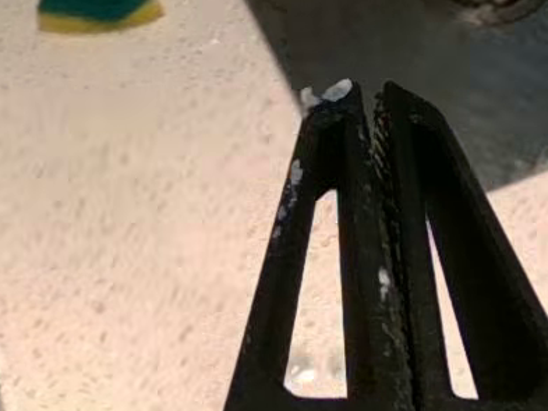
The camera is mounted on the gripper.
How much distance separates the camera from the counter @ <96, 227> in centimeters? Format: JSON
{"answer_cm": 39.7}
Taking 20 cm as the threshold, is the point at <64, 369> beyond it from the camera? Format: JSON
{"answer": true}
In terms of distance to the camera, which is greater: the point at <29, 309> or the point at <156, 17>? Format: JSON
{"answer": "point at <156, 17>"}
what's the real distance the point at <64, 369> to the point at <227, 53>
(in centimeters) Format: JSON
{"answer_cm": 16.7}
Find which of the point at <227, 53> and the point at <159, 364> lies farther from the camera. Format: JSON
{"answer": "point at <227, 53>"}
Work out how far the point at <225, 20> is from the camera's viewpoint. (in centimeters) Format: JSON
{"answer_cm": 44.6}
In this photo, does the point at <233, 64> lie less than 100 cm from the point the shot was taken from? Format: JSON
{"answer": true}
